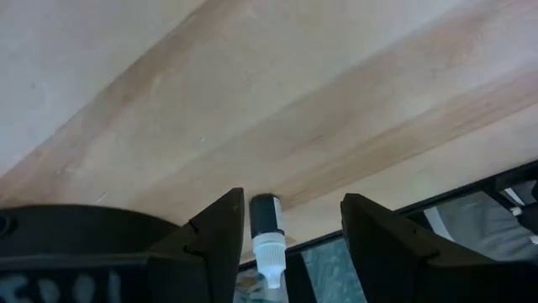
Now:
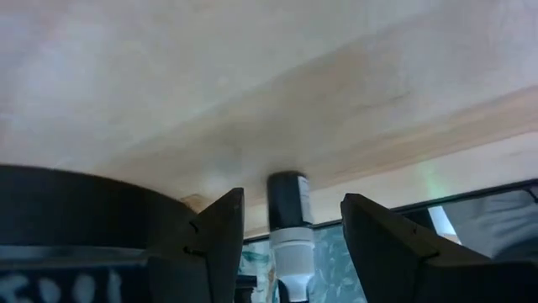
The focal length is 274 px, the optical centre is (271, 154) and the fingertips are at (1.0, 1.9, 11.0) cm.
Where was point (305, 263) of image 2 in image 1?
[279, 257]
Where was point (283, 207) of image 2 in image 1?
[262, 218]
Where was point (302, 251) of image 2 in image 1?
[277, 249]
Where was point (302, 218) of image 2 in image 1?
[277, 226]
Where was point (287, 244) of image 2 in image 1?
[266, 244]
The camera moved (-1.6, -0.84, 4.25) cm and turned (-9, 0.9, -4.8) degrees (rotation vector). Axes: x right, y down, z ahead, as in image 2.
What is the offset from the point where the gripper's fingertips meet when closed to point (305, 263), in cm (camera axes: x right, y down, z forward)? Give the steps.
In image 1: (279, 257)
Lens distortion: small
With the camera's turn undone = (279, 257) rotated by (9, -0.9, 4.8) degrees = (268, 210)
Shift in y = 210 - 263 = -53 px
Pixels from centre = 210 - 154 = 56 px
Depth = (focal length * move down - pixels from centre * move ahead) / shift = (274 * (-0.84) - 56 * 4.25) / (-53) = (-230.16 - 238) / (-53) = -468.16 / (-53) = 8.8 cm
Right of the camera = (x - centre x) * depth / focal length = (305 - 271) * 8.8 / 274 = 1.1 cm
Down from the camera = (y - centre y) * depth / focal length = (263 - 154) * 8.8 / 274 = 3.5 cm
From the fingertips = (right, down, depth) - fingertips = (1.1, 3.5, 8.8) - (1.0, 1.9, 11.0) = (0.1, 1.6, -2.2) cm
If I closed now, would that point be between the fingertips? maybe
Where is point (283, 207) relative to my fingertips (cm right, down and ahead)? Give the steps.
In image 1: (262, 218)
Lens distortion: small
With the camera's turn undone = (262, 218) rotated by (9, -0.9, 4.8) degrees = (255, 173)
Shift in y = 173 - 207 = -34 px
Pixels from centre = 173 - 154 = 19 px
Depth = (focal length * move down - pixels from centre * move ahead) / shift = (274 * (-0.84) - 19 * 4.25) / (-34) = (-230.16 - 80.75) / (-34) = -310.91 / (-34) = 9.1 cm
Right of the camera = (x - centre x) * depth / focal length = (283 - 271) * 9.1 / 274 = 0.4 cm
Down from the camera = (y - centre y) * depth / focal length = (207 - 154) * 9.1 / 274 = 1.8 cm
From the fingertips = (right, down, depth) - fingertips = (0.4, 1.8, 9.1) - (1.0, 1.9, 11.0) = (-0.6, -0.1, -1.9) cm
If I closed now, would that point be between the fingertips? yes
